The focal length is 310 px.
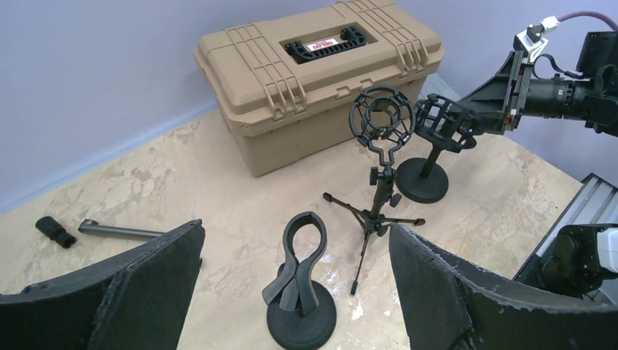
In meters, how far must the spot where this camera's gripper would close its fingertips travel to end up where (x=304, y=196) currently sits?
0.48

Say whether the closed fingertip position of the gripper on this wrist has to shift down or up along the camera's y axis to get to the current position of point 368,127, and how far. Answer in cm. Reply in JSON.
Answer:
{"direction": "up", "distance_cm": 9.9}

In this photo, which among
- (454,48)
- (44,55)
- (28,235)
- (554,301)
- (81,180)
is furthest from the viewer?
(454,48)

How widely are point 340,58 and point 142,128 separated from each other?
472 millimetres

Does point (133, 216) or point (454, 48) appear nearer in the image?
point (133, 216)

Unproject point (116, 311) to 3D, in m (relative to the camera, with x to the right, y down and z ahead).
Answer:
(-0.051, 0.035, 0.080)

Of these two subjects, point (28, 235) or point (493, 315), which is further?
point (28, 235)

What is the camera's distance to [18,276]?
518 mm

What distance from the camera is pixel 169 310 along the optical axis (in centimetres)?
11.0

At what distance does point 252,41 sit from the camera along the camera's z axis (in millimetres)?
563

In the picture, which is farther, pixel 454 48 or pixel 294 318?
pixel 454 48

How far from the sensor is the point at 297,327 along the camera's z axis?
0.47 m

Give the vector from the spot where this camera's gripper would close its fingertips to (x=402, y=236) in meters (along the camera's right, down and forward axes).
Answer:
(0.044, 0.000, -0.022)

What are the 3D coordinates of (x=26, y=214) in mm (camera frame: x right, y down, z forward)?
(-544, 70, 586)

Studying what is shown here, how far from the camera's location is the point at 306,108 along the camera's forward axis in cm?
52.2

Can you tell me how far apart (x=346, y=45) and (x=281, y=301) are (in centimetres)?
45.8

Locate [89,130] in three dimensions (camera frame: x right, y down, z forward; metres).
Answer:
(-0.453, -0.096, 0.625)

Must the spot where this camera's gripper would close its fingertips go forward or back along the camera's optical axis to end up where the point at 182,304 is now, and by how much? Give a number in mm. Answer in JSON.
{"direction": "back", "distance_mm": 27}

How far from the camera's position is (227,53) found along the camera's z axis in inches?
21.24

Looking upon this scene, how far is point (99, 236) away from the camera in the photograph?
1.849 feet

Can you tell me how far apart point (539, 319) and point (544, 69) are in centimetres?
78.9

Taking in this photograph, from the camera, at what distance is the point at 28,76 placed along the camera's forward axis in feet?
1.67

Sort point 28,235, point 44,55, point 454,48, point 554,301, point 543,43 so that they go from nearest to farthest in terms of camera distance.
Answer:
point 554,301
point 543,43
point 44,55
point 28,235
point 454,48

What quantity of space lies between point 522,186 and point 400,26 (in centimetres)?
41.9

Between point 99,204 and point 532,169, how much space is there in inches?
35.76

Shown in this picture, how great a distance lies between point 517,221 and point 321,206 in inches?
15.14

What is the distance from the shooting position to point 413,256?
0.368ft
